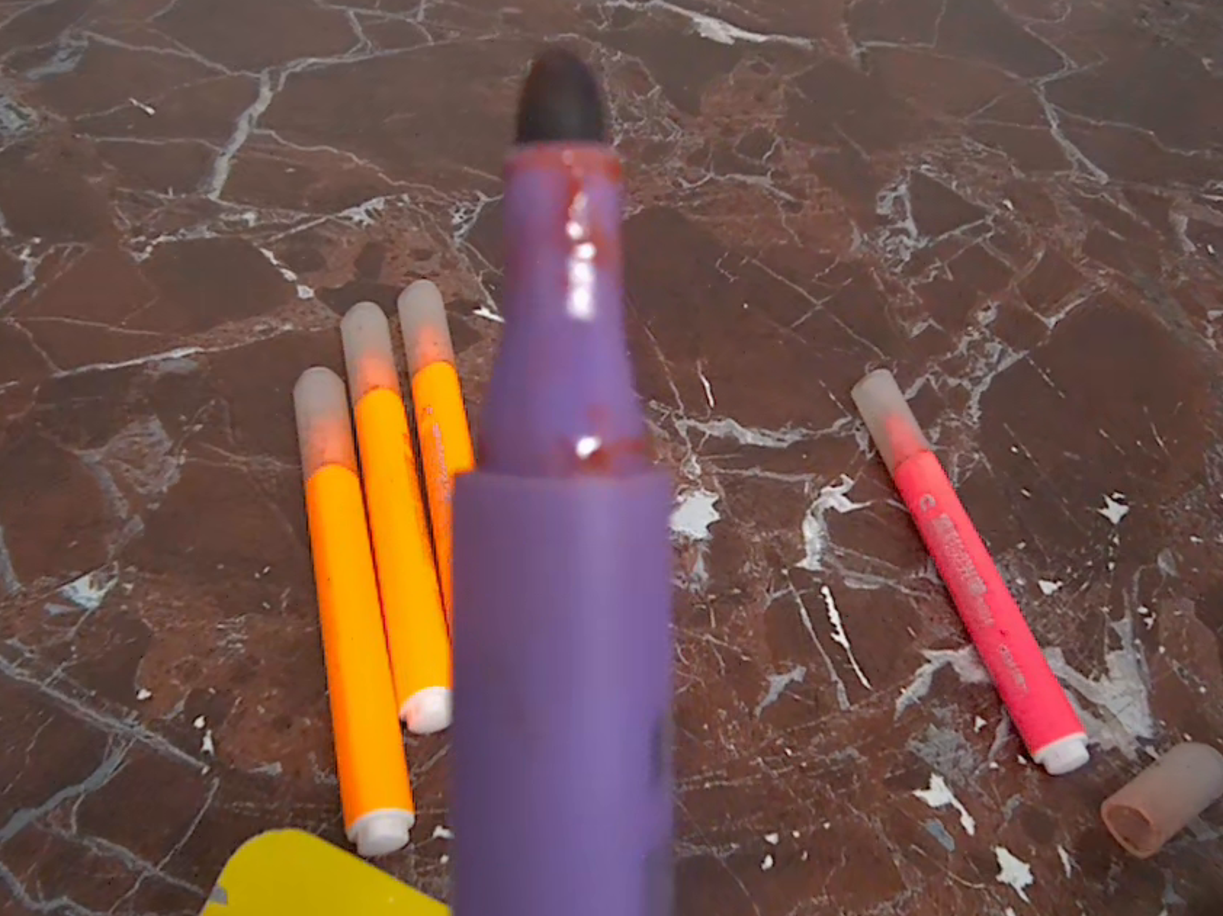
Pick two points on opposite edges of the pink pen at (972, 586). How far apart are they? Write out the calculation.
Real size: about 13.2 cm
Edge pixels: (861, 381), (1072, 770)
Size in pixels = sqrt((1072 - 861)^2 + (770 - 381)^2) = 443 px
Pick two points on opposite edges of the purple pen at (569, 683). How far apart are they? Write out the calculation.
Real size: about 1.4 cm
Edge pixels: (453, 683), (671, 683)
Size in pixels = 671 - 453 = 218 px
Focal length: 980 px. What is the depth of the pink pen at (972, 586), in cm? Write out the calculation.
Depth = focal length * real size / size in pixels = 980 * 13.2 / 443 = 29.2 cm
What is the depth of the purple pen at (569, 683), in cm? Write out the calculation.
Depth = focal length * real size / size in pixels = 980 * 1.4 / 218 = 6.3 cm
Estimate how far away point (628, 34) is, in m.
0.479
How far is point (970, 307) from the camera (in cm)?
39.9
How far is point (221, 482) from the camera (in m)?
0.279
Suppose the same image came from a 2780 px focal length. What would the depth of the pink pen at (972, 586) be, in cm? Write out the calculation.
Depth = focal length * real size / size in pixels = 2780 * 13.2 / 443 = 82.8 cm
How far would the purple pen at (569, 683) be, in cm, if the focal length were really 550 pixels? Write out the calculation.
Depth = focal length * real size / size in pixels = 550 * 1.4 / 218 = 3.5 cm
